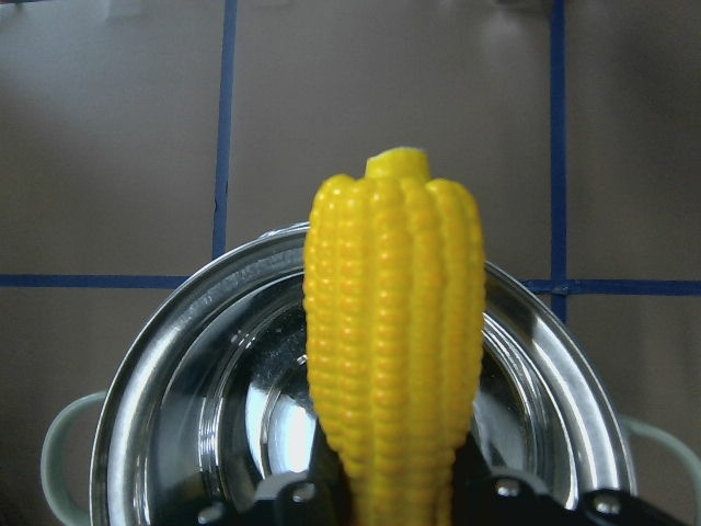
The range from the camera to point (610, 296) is 0.336 meters.
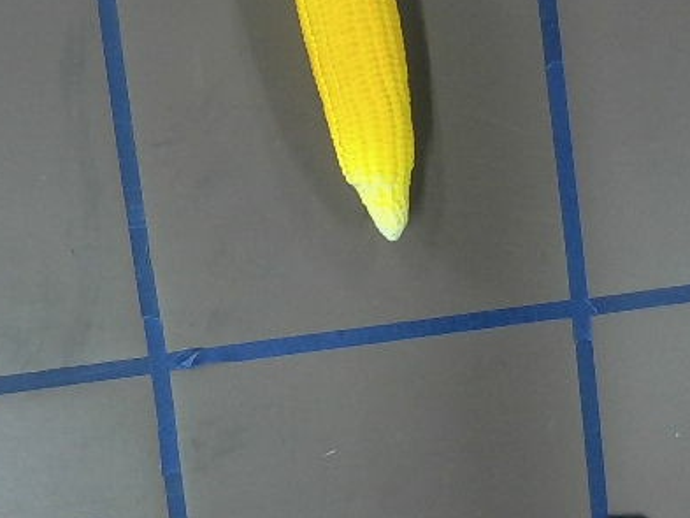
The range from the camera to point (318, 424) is 0.454 meters.
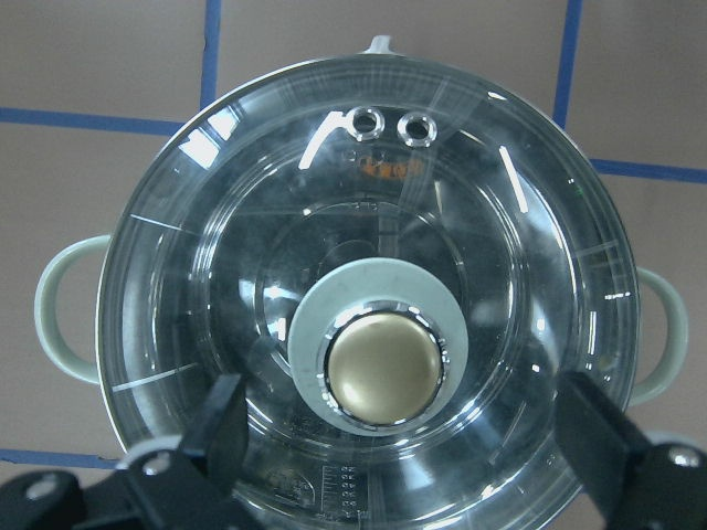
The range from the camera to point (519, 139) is 0.222 meters.
